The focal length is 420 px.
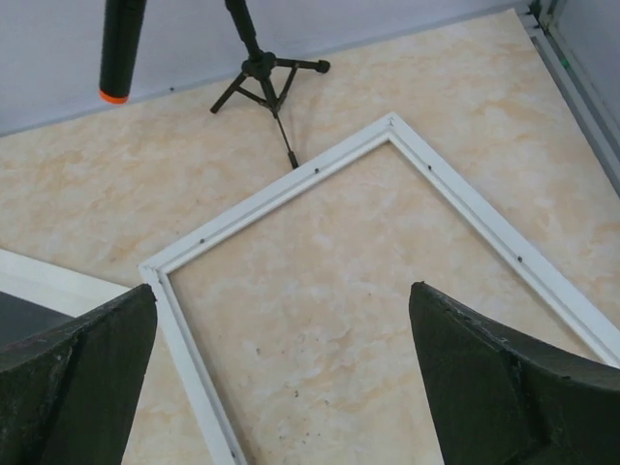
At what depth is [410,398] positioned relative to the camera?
371 millimetres

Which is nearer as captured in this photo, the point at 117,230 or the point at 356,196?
the point at 356,196

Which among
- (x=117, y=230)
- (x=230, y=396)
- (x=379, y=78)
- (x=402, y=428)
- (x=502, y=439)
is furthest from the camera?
(x=379, y=78)

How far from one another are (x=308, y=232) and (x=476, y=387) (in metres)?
0.37

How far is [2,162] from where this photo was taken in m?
0.62

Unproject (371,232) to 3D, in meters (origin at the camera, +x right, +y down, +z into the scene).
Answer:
(0.065, 0.001, 0.452)

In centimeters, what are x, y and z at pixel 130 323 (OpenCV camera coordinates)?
(-5.2, 2.6, 11.9)

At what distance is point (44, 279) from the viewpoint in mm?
503

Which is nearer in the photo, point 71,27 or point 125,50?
point 125,50

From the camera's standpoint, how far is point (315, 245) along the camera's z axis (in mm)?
458

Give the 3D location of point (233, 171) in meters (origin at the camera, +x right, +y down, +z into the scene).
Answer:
(-0.097, -0.076, 0.527)

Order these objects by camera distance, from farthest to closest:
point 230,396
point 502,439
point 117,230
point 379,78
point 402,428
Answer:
point 379,78, point 117,230, point 230,396, point 402,428, point 502,439

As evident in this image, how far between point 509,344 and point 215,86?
1.951 feet

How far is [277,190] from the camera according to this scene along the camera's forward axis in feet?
1.57

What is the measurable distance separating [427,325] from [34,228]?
58.4cm

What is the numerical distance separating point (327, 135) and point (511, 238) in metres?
0.25

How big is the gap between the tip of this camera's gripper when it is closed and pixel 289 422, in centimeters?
27.7

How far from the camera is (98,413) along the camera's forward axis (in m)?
0.10

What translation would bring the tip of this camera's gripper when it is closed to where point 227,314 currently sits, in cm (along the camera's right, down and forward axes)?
(-7.8, 6.5, 29.0)

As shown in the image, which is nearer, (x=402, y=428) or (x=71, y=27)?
(x=402, y=428)

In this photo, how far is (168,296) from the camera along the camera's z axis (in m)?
0.44

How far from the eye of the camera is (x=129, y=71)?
17.19 inches

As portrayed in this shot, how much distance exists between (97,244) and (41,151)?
222 mm

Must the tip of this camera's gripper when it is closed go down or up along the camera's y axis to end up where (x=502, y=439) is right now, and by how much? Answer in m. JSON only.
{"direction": "down", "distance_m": 0.021}

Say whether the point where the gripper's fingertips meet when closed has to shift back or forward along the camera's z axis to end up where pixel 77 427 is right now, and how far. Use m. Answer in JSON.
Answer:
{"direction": "back", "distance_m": 0.059}

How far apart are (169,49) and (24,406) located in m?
0.62

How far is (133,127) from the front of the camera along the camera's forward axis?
0.60 meters
